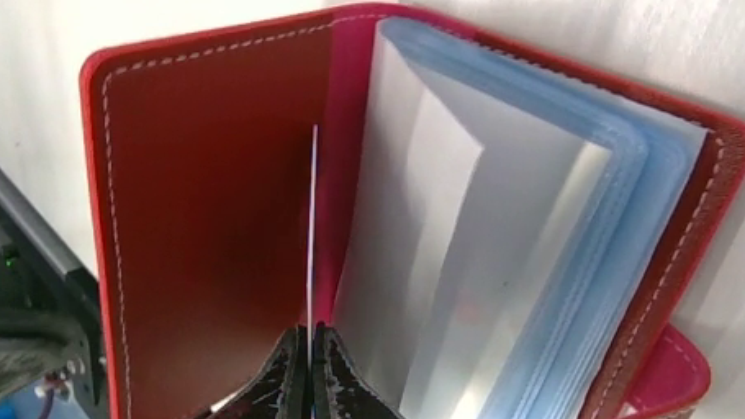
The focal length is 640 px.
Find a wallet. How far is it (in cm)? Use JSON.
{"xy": [269, 200], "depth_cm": 14.5}
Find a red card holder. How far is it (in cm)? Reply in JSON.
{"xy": [200, 118], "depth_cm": 12.2}
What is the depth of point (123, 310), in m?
0.132
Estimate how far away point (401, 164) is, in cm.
13.6
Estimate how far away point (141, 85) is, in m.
0.111
